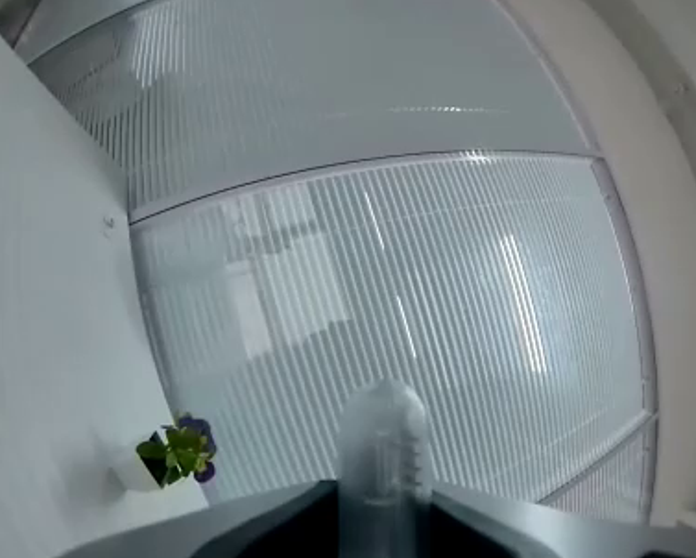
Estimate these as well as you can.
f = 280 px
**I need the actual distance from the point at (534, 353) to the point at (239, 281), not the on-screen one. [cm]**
About 77 cm apart.

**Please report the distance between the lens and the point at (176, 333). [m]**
It's roughly 0.55 m from the lens.

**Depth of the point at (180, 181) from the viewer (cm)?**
Approximately 62 cm.

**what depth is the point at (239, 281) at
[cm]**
It's about 59 cm away.

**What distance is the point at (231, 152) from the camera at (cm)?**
The depth is 65 cm.

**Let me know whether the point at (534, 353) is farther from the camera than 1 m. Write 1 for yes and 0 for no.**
0

